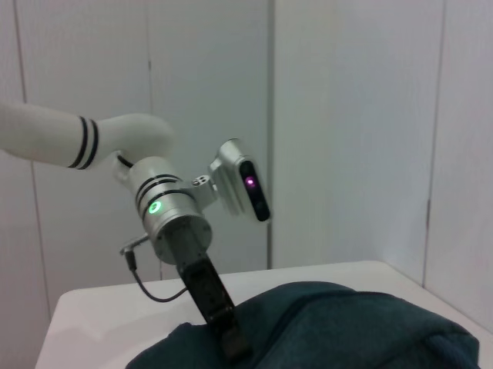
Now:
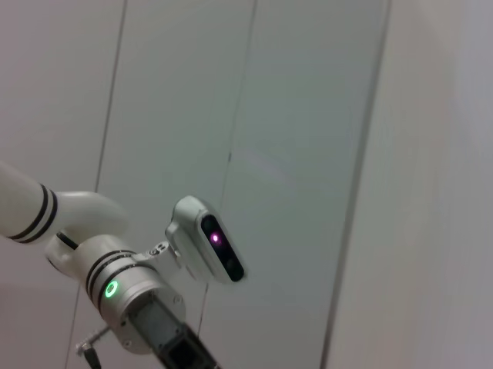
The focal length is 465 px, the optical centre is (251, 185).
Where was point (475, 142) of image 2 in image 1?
[355, 19]
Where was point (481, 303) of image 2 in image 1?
[371, 148]
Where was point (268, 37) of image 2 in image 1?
out of view
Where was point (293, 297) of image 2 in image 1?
hidden
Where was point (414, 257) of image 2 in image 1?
[324, 124]
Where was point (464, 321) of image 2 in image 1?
[362, 164]
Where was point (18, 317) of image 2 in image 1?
out of view
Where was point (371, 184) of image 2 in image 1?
[283, 67]
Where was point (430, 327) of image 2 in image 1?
[341, 175]
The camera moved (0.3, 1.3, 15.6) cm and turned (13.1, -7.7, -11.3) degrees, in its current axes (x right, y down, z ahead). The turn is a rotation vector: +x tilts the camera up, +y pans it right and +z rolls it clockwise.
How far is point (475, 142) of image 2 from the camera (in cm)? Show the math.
Match in image 1: (355, 19)
Lens distortion: small
Corrected for the turn = (355, 19) rotated by (-13.1, 7.7, 11.3) degrees = (437, 156)
Disparity in x = 437 − 475 = -38 px
Pixels from centre = 437 − 251 = 186 px
Depth = (focal length × move right − pixels from centre × move ahead) / disparity = (465 × 0.3 − 186 × 15.6) / (-38) = (139.5 − 2901.6) / (-38) = -2762.1 / (-38) = 72.7 cm
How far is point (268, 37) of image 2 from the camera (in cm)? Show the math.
Match in image 1: out of view, so can't triangulate
Depth by eye ≈ 106.0 cm
